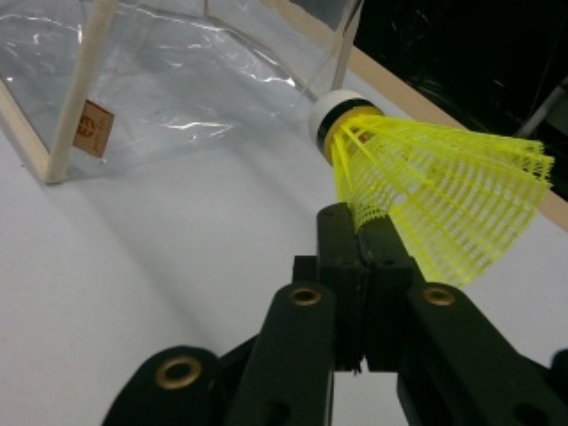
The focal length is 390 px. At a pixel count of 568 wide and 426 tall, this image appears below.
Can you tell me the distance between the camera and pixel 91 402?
0.589 ft

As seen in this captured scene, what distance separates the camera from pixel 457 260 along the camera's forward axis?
11.0cm

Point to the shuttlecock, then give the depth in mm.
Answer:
[425, 187], 110 mm

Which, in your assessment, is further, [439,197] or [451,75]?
[451,75]

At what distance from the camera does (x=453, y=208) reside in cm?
10.7

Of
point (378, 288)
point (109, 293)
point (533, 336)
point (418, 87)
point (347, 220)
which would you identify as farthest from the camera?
point (418, 87)

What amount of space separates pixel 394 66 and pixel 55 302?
1.846m

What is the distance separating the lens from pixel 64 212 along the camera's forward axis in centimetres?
24.1

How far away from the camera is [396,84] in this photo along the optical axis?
0.479m

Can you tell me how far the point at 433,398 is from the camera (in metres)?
0.064

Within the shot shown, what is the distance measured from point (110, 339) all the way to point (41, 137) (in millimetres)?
153

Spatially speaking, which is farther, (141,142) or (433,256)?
(141,142)

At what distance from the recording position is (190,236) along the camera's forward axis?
24.7cm

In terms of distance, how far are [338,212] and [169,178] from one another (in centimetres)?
19.6

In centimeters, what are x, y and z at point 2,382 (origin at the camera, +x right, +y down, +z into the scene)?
(-12.2, 7.4, 17.8)

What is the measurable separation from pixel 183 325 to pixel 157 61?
25.6 centimetres

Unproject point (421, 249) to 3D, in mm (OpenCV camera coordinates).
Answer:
(42, 11, 116)

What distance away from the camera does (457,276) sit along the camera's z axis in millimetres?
110
